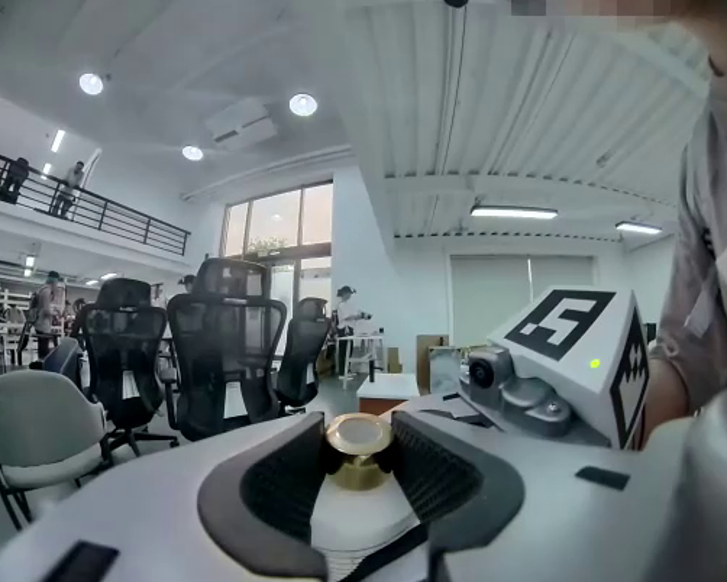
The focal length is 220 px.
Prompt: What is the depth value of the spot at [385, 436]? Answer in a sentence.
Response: It's 0.1 meters away.

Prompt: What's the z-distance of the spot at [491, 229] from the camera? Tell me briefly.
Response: 3.8 meters from the camera.

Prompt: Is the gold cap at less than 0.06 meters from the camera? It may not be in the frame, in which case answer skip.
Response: no

